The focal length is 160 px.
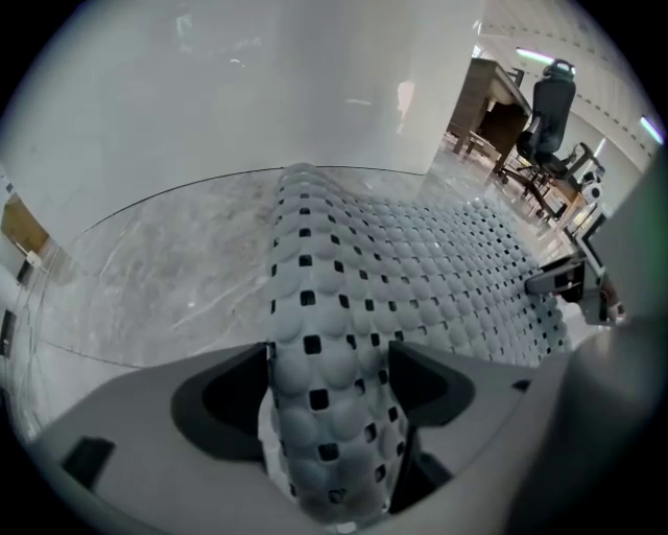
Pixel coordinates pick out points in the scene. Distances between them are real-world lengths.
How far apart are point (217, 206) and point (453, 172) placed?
728mm

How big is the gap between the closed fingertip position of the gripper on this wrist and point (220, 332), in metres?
0.10

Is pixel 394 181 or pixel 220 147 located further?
pixel 394 181

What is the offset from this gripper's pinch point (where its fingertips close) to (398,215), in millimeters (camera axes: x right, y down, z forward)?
(81, -123, 87)

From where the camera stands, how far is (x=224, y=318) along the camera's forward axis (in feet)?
0.40

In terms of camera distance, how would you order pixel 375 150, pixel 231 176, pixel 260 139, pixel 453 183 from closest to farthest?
1. pixel 260 139
2. pixel 231 176
3. pixel 375 150
4. pixel 453 183

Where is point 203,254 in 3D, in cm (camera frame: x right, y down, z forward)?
(-15.0, -1.5, 15.3)

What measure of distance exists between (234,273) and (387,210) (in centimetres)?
20.2

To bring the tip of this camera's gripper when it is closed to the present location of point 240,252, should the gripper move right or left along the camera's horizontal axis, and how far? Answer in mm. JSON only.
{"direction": "left", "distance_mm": 109}

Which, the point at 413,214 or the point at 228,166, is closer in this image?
the point at 413,214

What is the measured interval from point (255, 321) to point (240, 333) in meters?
0.02

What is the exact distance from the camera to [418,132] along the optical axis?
0.867 feet

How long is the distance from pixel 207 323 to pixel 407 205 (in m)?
0.29

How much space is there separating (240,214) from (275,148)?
163 mm

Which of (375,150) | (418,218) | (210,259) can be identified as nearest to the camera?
(210,259)

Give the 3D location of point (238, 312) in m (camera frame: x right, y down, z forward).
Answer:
(-0.082, 0.041, 0.125)

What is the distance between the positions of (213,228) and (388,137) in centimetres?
37.2

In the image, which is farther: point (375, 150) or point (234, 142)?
point (375, 150)

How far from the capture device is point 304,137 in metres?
0.24

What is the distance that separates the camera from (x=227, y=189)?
22.9cm

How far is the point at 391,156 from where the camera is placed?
307mm

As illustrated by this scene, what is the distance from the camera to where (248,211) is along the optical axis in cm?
20.0

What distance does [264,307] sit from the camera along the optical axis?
131 mm

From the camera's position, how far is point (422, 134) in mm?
269

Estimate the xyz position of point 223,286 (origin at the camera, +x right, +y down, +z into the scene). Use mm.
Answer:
(-106, 19, 136)

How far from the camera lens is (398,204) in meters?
0.21
